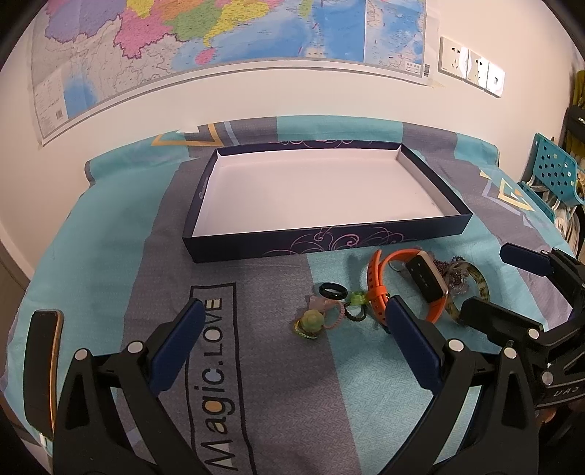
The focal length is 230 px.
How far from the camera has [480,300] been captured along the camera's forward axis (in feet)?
0.288

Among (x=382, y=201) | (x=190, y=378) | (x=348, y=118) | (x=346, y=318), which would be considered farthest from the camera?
(x=348, y=118)

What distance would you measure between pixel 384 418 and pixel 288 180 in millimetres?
271

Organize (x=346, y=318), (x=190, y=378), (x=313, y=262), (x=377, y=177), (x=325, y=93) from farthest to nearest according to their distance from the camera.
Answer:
(x=325, y=93)
(x=377, y=177)
(x=313, y=262)
(x=346, y=318)
(x=190, y=378)

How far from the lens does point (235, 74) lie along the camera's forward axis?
0.304m

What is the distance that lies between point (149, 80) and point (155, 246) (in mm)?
322

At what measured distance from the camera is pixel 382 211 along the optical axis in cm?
24.2

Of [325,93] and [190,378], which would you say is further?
[325,93]

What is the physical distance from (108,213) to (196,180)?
151 millimetres

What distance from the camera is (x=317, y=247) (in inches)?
7.72

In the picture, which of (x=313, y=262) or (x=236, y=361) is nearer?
(x=236, y=361)

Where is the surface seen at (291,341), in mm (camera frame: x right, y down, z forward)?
(-2, 74, 144)

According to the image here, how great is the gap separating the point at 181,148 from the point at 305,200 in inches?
10.85

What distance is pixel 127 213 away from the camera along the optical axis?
24.7 cm

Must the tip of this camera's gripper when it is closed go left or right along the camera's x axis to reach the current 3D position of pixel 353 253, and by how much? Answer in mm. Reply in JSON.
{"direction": "right", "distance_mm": 54}

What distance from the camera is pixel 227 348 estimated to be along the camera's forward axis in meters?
0.138

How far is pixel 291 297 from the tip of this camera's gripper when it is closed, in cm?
4.1

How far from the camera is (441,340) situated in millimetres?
68

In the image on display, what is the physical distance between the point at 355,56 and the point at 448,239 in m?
0.341

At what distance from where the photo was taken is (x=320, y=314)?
14.9 centimetres

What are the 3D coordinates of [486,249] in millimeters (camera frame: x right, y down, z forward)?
(233, 16, 198)

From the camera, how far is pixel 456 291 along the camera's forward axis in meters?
0.162

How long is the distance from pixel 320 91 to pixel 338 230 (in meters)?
0.302

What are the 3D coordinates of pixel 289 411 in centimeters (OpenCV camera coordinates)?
(-0.3, 10.9, 10.8)

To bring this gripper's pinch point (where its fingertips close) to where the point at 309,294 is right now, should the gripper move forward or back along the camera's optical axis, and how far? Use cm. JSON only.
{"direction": "forward", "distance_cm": 4.1}

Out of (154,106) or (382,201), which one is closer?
(382,201)

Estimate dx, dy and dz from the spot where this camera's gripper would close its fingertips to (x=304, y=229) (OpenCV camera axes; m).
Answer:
(0.008, -0.040, 0.048)
